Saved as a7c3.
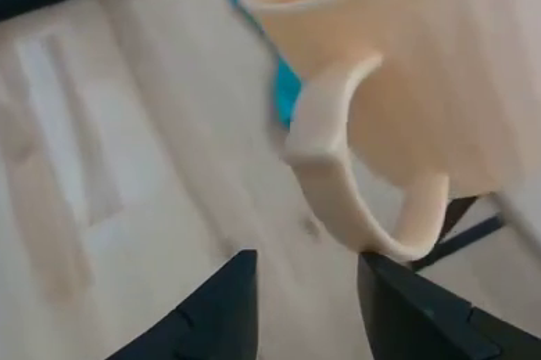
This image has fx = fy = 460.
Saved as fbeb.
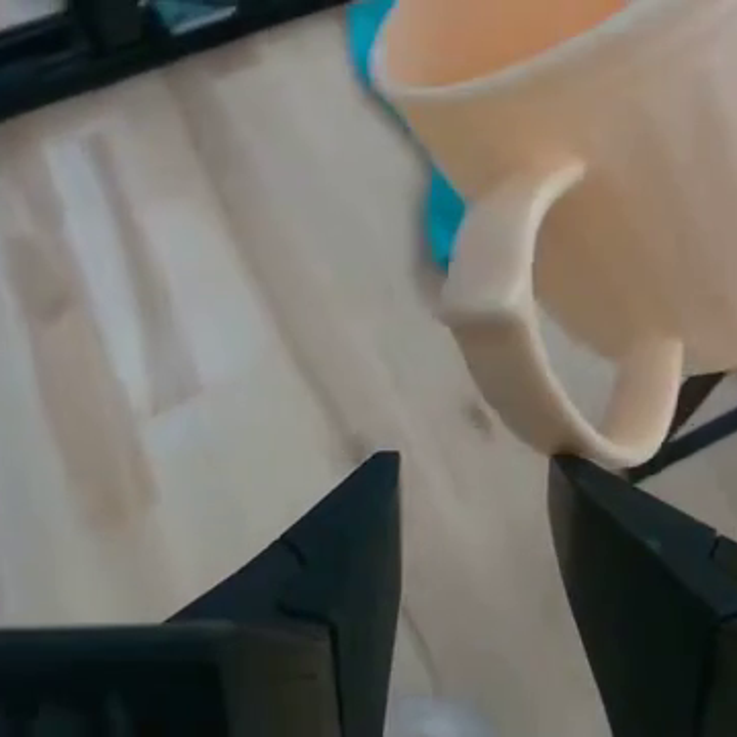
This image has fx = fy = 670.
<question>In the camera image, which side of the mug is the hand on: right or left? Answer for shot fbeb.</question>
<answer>left</answer>
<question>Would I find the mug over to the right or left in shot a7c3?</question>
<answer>right</answer>
